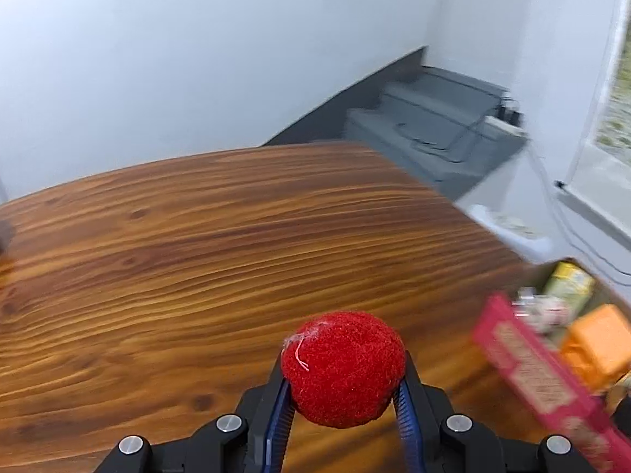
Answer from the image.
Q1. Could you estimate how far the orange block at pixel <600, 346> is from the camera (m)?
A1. roughly 0.201 metres

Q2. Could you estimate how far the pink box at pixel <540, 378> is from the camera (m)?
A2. roughly 0.237 metres

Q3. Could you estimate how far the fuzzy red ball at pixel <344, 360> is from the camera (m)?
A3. roughly 0.103 metres

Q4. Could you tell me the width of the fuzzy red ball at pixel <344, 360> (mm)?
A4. roughly 40 millimetres

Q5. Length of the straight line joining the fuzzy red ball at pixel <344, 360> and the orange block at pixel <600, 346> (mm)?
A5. roughly 224 millimetres

